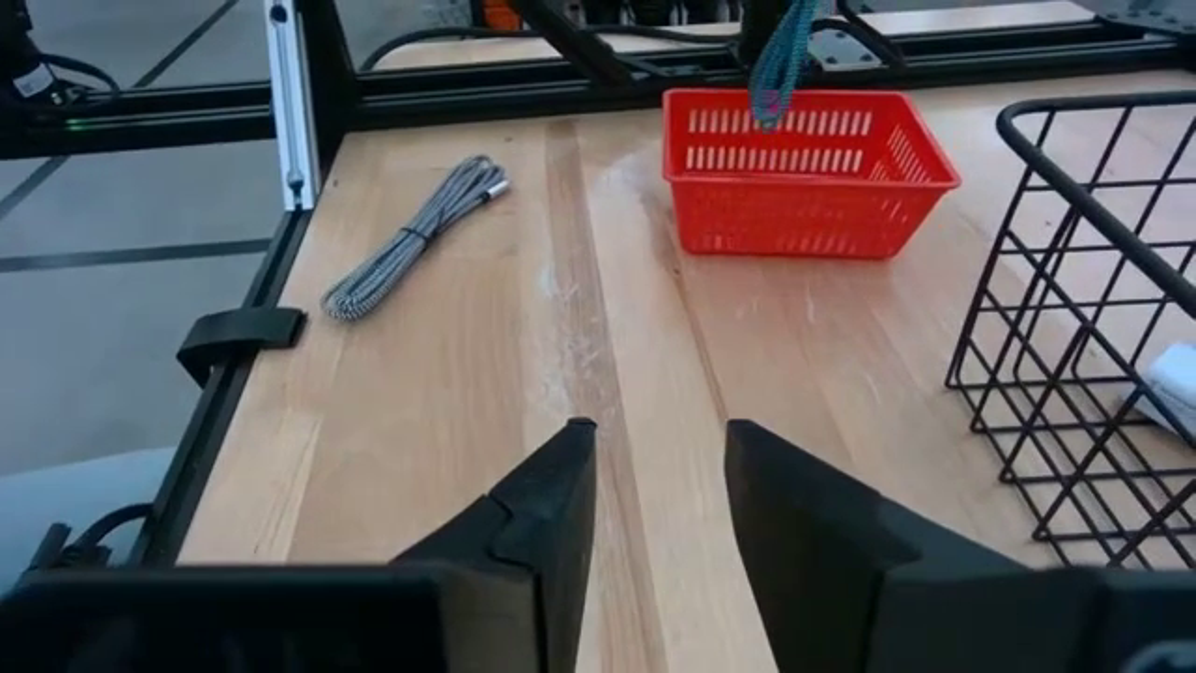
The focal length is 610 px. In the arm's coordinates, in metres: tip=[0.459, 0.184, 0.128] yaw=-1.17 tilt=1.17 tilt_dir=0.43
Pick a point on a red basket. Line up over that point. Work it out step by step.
Red basket: pixel (825, 187)
Spot straight below the gripper: below the picture
Offset right in the picture ≈ 0.102 m
Offset up in the picture ≈ 0.217 m
Picture right, in the arm's axes = (cos(yaw), sin(yaw)) = (cos(-1.17), sin(-1.17)) = (0.390, -0.921)
Picture up, in the arm's axes = (-sin(yaw), cos(yaw)) = (0.921, 0.390)
Move = offset right × picture right + offset up × picture up = 0.102 × (0.390, -0.921) + 0.217 × (0.921, 0.390) = (0.240, -0.009) m
Target = tip + move = (0.459, 0.184) + (0.240, -0.009) = (0.699, 0.175) m
Length of the move = √(0.240² + (-0.009)²) = 0.240 m
Lined up before the move (within 0.02 m)? 0.240 ≥ 0.02, so no
